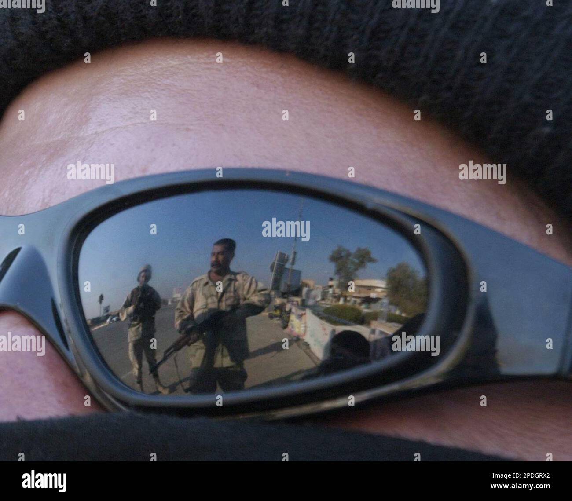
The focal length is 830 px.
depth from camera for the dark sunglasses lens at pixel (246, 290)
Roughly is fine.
14 cm
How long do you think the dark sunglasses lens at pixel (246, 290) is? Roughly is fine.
6 cm
